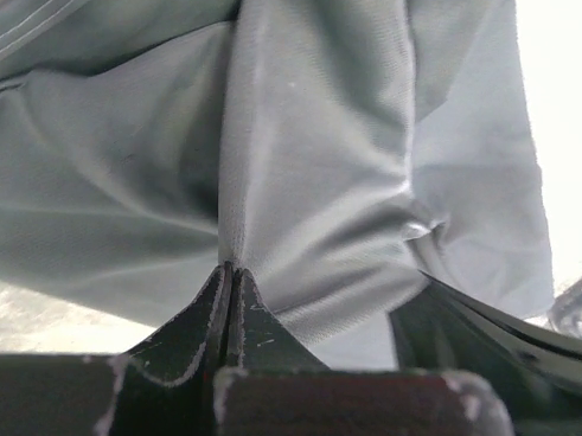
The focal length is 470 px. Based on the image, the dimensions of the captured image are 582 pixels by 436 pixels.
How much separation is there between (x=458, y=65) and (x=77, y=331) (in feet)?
0.711

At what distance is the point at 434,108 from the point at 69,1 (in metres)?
0.165

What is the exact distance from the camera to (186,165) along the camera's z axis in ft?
0.577

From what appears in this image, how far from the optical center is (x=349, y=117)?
0.616 ft

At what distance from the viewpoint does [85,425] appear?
0.098 ft

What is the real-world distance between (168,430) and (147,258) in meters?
0.153

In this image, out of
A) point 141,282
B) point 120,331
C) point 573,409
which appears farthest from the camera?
point 120,331

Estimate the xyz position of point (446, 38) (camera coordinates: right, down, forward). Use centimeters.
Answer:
(6.4, -7.4, 19.7)

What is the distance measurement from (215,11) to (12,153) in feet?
0.258

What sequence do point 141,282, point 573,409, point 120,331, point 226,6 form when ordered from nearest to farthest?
point 226,6
point 573,409
point 141,282
point 120,331

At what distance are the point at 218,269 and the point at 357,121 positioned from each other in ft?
0.290

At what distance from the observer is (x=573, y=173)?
368mm

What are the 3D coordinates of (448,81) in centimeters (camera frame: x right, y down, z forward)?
(7.1, -6.2, 21.6)

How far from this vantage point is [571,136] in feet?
1.068

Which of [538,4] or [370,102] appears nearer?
[370,102]

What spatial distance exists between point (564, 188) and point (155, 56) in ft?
1.149

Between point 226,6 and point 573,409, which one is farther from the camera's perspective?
point 573,409

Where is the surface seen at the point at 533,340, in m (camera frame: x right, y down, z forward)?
(0.105, 0.053, 0.207)

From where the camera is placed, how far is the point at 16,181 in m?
0.145

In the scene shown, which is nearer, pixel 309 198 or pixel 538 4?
pixel 309 198

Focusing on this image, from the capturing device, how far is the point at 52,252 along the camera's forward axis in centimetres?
17.3

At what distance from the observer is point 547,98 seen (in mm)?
278

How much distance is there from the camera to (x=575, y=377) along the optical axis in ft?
0.592
